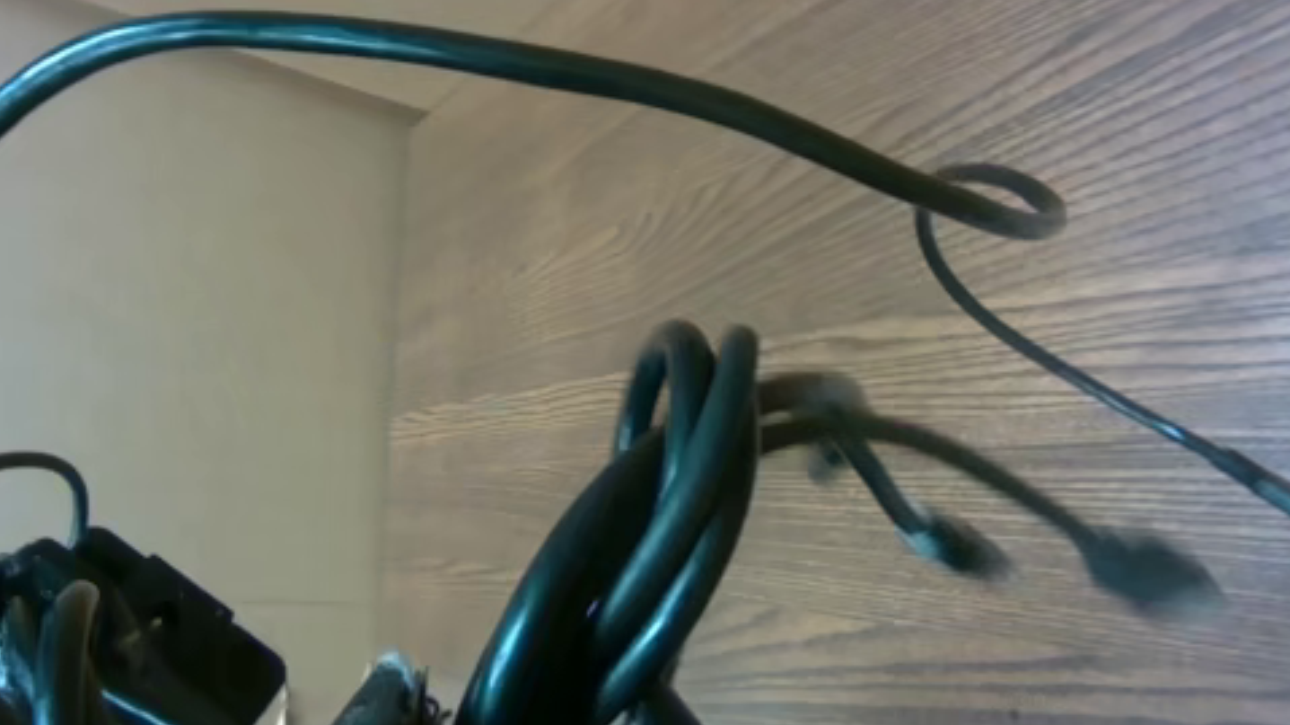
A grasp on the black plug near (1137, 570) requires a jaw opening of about 3 centimetres.
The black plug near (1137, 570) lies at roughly 36 centimetres from the camera.
